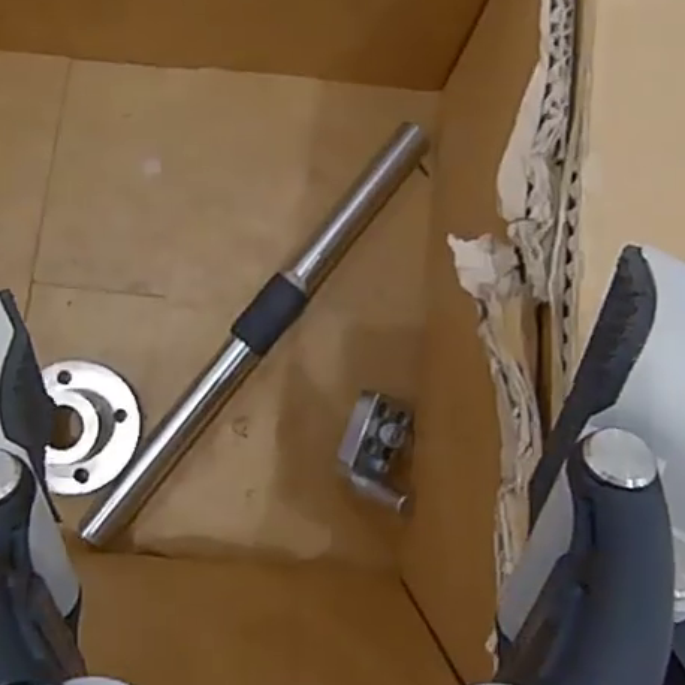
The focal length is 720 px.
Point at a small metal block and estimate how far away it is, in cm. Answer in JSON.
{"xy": [379, 441], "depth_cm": 29.1}
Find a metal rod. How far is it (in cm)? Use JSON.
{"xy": [290, 293], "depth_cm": 30.7}
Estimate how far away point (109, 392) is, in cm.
30.7
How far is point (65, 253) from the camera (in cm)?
32.3
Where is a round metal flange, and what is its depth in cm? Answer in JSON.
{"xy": [87, 425], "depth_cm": 30.3}
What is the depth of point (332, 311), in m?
0.321
